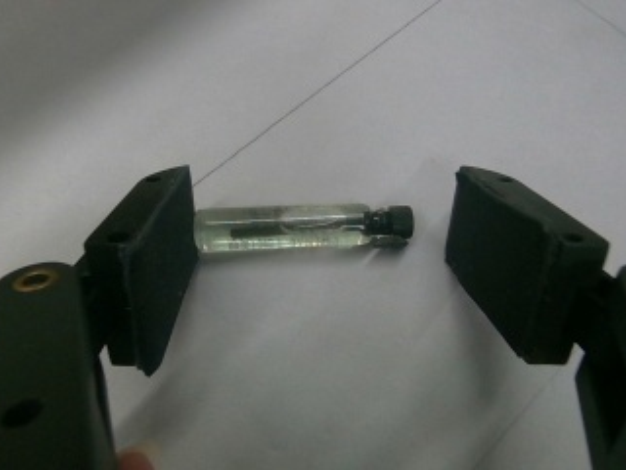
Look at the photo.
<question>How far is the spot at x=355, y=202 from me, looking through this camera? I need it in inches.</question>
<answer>The depth is 4.4 inches.</answer>
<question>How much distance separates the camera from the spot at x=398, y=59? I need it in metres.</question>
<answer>0.128 metres or so.</answer>
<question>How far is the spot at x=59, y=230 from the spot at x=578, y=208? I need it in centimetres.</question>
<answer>About 13.5 centimetres.</answer>
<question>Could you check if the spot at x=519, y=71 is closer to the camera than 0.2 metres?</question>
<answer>yes</answer>
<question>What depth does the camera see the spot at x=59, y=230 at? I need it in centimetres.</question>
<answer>Estimated at 10.5 centimetres.</answer>
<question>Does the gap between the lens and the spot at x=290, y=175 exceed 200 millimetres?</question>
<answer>no</answer>
